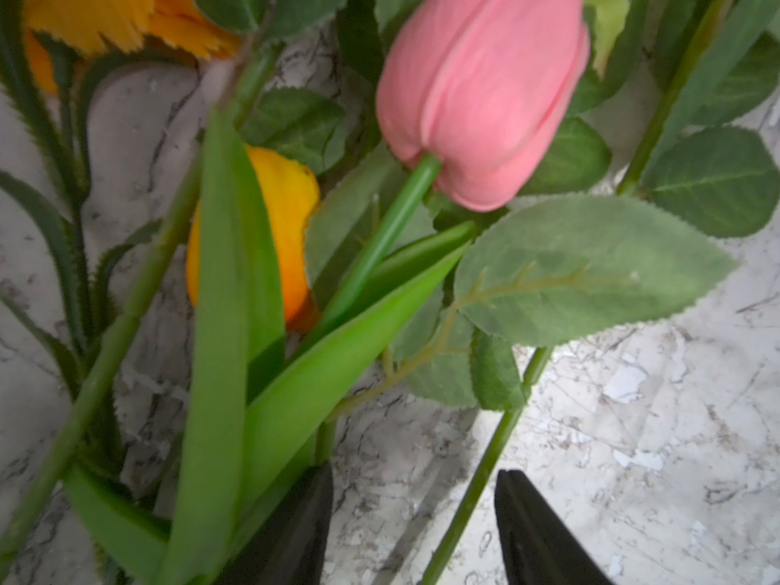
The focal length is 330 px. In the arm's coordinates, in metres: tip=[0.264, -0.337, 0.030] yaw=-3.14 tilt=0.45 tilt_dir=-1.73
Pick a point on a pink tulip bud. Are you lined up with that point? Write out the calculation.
Pink tulip bud: at (482, 102)
Where the gripper would land: (408, 453)
Gap right in the picture ≈ 0.009 m
Gap up in the picture ≈ 0.085 m
Picture right, in the arm's axes = (cos(yaw), sin(yaw)) = (cos(-3.14), sin(-3.14)) = (-1.000, -0.002)
Picture up, in the arm's axes = (-sin(yaw), cos(yaw)) = (0.002, -1.000)
Move = gap right × picture right + gap up × picture up = 0.009 × (-1.000, -0.002) + 0.085 × (0.002, -1.000) = (-0.009, -0.085) m
New position = tip + move = (0.264, -0.337) + (-0.009, -0.085) = (0.255, -0.422) m
Length of the move = √((-0.009)² + (-0.085)²) = 0.085 m
Lined up (within 0.02 m)? 0.085 ≥ 0.02, so no
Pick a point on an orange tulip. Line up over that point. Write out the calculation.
Orange tulip: at (289, 223)
Where the gripper would land: (408, 453)
Gap right in the picture ≈ -0.031 m
Gap up in the picture ≈ 0.068 m
Picture right, in the arm's axes = (cos(yaw), sin(yaw)) = (cos(-3.14), sin(-3.14)) = (-1.000, -0.002)
Picture up, in the arm's axes = (-sin(yaw), cos(yaw)) = (0.002, -1.000)
Move = gap right × picture right + gap up × picture up = -0.031 × (-1.000, -0.002) + 0.068 × (0.002, -1.000) = (0.031, -0.068) m
New position = tip + move = (0.264, -0.337) + (0.031, -0.068) = (0.295, -0.405) m
Length of the move = √(0.031² + (-0.068)²) = 0.075 m
Lined up to begin with (within 0.02 m)? 0.075 ≥ 0.02, so no
